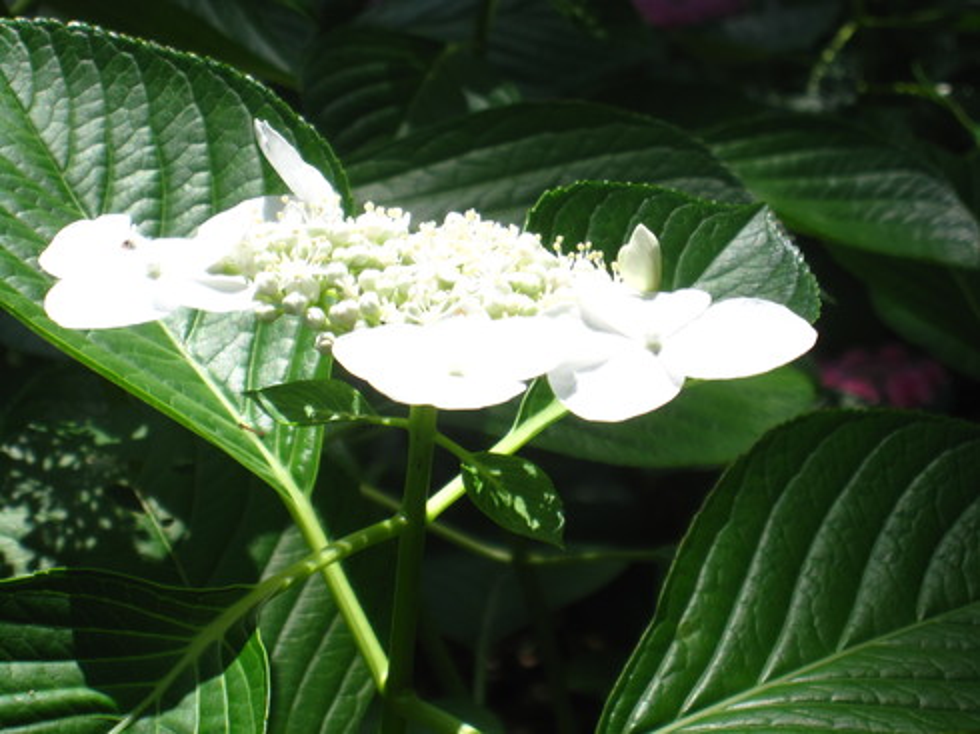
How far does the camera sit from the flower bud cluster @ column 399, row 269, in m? Its depth is about 0.324 meters.
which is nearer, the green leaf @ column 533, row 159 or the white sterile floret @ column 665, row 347 Should be the white sterile floret.
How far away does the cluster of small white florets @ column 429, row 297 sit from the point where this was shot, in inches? About 12.6 inches from the camera.
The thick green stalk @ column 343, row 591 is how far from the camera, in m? That's 0.355 meters.
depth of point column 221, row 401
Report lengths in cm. Estimated at 36.7 centimeters.
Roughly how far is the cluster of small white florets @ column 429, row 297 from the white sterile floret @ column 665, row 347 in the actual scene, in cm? Around 3.7 centimeters, point to point.
